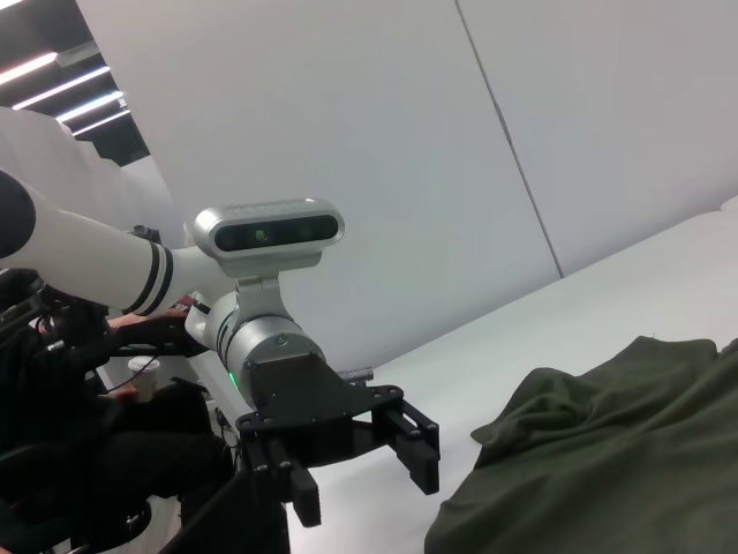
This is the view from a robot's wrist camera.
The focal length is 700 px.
Judging by eye, pixel (423, 282) is 88.8cm from the camera.
Pixel (219, 83) sits 81.9cm from the camera.
Along the camera's viewing axis, pixel (49, 35) is 443.0cm out.
The range from the camera to pixel (697, 34) is 89.0cm.
The z-distance from the camera to pixel (586, 150) is 89.2cm.
The 3D distance between pixel (586, 150) and pixel (592, 171) comes to 2.8cm.
